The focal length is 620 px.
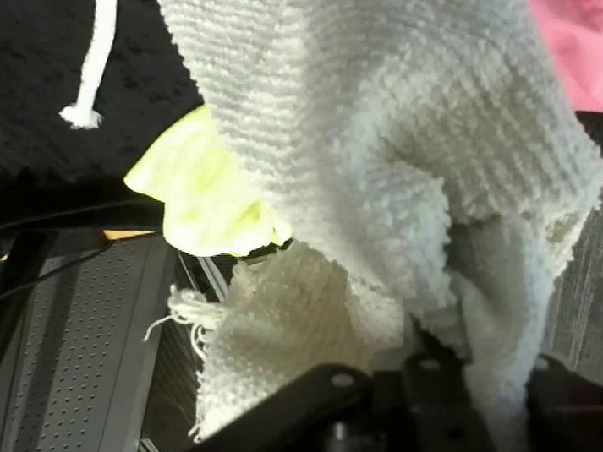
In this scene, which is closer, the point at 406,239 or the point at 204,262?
the point at 406,239

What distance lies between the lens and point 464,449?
91 millimetres

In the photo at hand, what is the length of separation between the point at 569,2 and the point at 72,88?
1.163 feet

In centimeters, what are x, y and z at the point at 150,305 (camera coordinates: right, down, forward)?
(-33.6, 17.9, 140.6)

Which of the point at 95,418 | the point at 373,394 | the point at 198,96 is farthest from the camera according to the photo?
the point at 95,418

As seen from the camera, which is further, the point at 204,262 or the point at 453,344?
the point at 204,262

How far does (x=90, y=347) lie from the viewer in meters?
1.327

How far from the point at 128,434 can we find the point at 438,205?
45.31 inches

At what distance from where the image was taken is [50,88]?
1.581 feet

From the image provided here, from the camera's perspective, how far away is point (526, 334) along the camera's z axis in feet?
0.399

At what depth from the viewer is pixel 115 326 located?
1.364 m

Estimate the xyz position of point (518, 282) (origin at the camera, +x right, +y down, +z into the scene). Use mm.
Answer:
(45, 12, 125)

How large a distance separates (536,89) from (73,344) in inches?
53.43

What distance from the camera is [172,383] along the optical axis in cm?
142.6

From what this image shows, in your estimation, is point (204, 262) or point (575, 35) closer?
point (575, 35)

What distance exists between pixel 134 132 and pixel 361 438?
1.414 ft

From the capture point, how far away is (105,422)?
3.870 feet

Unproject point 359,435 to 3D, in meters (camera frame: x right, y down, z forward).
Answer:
(0.011, 0.040, 0.116)

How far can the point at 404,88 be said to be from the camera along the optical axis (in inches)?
5.05

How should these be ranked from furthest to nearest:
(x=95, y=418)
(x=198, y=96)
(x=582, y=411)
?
(x=95, y=418) → (x=198, y=96) → (x=582, y=411)

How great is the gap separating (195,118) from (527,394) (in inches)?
16.01

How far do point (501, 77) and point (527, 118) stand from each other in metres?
0.010

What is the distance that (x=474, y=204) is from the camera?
131mm
